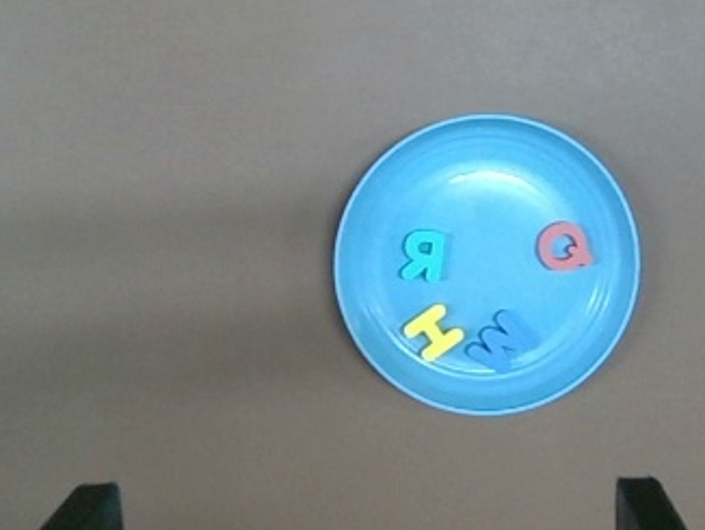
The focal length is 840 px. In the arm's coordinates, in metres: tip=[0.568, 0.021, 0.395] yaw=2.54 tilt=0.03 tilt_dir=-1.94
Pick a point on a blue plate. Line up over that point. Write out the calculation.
Blue plate: pixel (487, 243)
Where the gripper would land: (409, 227)
Error right in the image ~ 0.051 m
Error up in the image ~ -0.011 m
Image right, in the arm's axes = (cos(yaw), sin(yaw)) = (cos(2.54), sin(2.54)) = (-0.824, 0.566)
Image up, in the arm's axes = (-sin(yaw), cos(yaw)) = (-0.566, -0.824)
Move = error right * image right + error up * image up = 0.051 * (-0.824, 0.566) + (-0.011) * (-0.566, -0.824) = (-0.036, 0.038) m
New position = tip + move = (0.568, 0.021) + (-0.036, 0.038) = (0.532, 0.059) m
Distance to move = sqrt((-0.036)**2 + 0.038**2) = 0.052 m
Lined up before the move (within 0.02 m)? 0.052 >= 0.02, so no
